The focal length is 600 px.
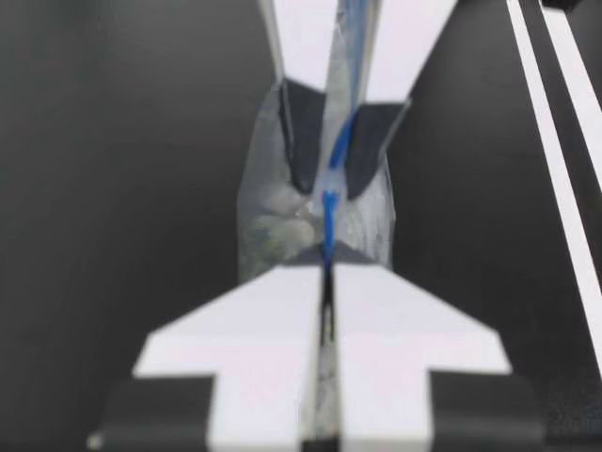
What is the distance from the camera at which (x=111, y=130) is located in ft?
1.27

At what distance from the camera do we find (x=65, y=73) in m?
0.43

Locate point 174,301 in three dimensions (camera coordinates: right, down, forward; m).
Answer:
(-0.073, 0.040, 0.303)

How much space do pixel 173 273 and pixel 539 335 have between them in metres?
0.19

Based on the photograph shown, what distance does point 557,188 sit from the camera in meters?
0.35

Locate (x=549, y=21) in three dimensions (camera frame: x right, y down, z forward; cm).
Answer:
(18.3, -16.0, 47.6)

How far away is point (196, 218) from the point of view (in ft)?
1.11

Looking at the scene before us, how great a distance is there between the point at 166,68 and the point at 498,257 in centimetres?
26.8

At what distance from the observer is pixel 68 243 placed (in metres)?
0.33

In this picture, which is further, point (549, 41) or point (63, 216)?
point (549, 41)

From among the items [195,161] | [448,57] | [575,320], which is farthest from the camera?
[448,57]

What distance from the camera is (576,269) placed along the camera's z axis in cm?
31.6

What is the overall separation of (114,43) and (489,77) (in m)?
0.28

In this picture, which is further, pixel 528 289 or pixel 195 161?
pixel 195 161

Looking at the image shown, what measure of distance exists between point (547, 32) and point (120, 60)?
0.33m

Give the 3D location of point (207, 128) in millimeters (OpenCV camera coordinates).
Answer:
(-73, -61, 390)

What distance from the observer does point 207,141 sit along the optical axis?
0.38 m

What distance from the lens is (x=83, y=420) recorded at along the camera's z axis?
0.26 meters

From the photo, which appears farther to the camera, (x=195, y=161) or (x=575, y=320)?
(x=195, y=161)

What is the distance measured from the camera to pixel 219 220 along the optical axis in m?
0.34

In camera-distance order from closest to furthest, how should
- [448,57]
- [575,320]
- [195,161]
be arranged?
[575,320]
[195,161]
[448,57]

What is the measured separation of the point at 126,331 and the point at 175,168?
11.4cm

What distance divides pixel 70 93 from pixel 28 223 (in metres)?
0.12
